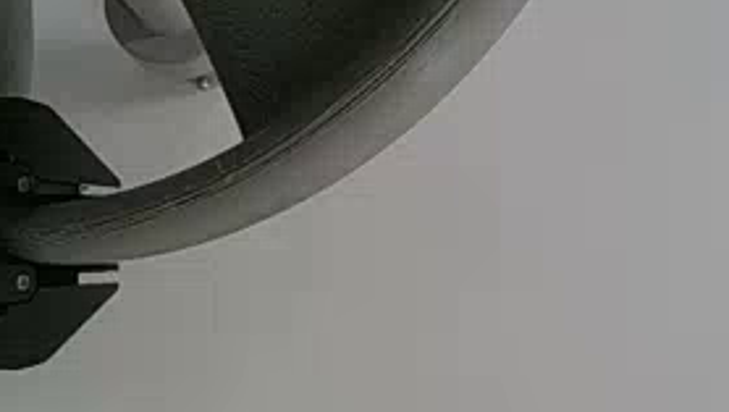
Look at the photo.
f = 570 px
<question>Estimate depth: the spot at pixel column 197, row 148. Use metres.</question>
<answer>0.357 metres</answer>
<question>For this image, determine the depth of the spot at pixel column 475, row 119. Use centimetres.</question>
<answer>36.9 centimetres</answer>
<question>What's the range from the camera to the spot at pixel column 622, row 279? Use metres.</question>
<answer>0.357 metres</answer>
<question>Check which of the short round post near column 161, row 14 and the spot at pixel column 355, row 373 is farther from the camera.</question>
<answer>The spot at pixel column 355, row 373</answer>
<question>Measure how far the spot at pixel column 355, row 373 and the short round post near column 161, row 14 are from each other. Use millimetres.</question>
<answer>225 millimetres</answer>
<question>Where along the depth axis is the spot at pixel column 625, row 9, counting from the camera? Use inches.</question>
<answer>15.2 inches</answer>
